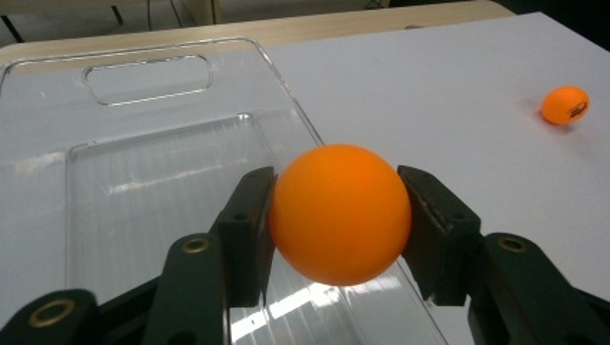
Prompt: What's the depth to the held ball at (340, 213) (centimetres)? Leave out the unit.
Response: 6.7

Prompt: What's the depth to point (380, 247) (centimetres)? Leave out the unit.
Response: 6.8

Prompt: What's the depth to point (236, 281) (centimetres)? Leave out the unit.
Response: 7.3

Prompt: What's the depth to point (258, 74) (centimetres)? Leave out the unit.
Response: 25.9

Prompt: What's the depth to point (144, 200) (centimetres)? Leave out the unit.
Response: 22.8

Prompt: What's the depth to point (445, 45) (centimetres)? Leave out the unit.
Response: 43.0

